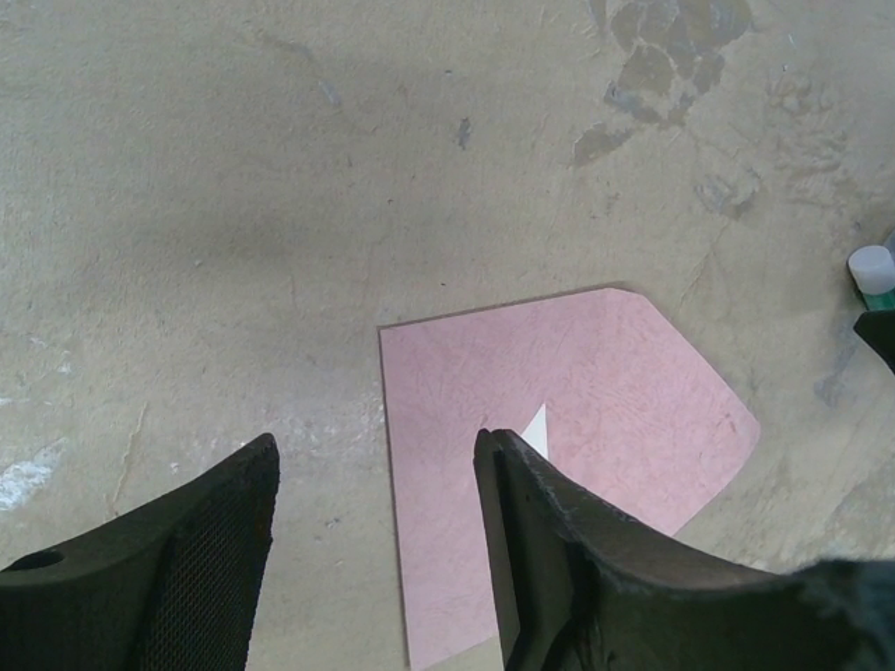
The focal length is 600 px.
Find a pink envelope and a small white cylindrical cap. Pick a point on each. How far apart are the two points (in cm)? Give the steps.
Pink envelope: at (569, 369), depth ≈ 27.3 cm
Small white cylindrical cap: at (870, 262), depth ≈ 35.3 cm
Offset across the image ≈ 20.8 cm
Depth offset = 35.3 − 27.3 = 8.0 cm
Total distance = √(offset across the image² + depth offset²) = √(20.8² + 8.0²) = 22.3 cm
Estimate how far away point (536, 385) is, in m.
0.266
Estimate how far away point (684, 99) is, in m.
0.267
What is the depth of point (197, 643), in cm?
9.0
